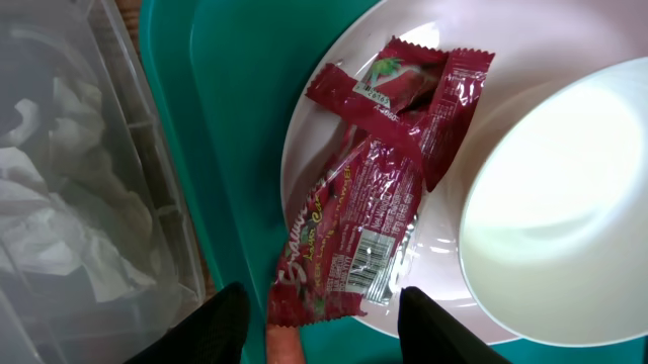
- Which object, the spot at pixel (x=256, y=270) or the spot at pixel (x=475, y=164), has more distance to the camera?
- That would be the spot at pixel (x=256, y=270).
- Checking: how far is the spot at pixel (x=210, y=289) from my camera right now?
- The camera is 193 mm from the spot at pixel (x=210, y=289).
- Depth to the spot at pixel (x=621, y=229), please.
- Its depth is about 162 mm.
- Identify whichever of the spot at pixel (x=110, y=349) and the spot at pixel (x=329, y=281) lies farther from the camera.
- It would be the spot at pixel (x=110, y=349).
